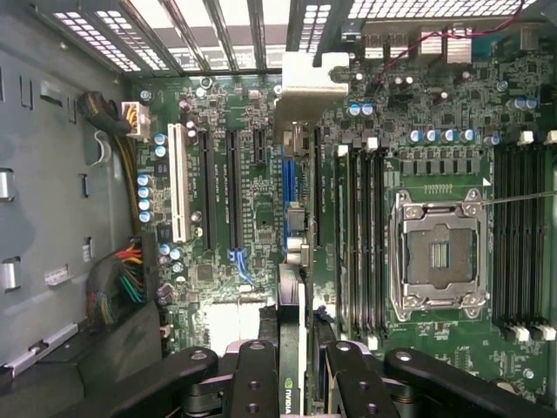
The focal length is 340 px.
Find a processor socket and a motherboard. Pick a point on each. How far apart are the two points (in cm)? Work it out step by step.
Processor socket: at (438, 239), depth ≈ 26.3 cm
Motherboard: at (432, 263), depth ≈ 26.4 cm
Gap across the image ≈ 1.9 cm
Depth gap = 26.4 - 26.3 = 0.1 cm
Total distance = sqrt(gap across the image^2 + depth gap^2) = sqrt(1.9^2 + 0.1^2) = 1.9 cm
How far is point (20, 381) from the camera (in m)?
0.138
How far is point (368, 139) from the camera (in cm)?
24.3
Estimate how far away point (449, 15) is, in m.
0.217
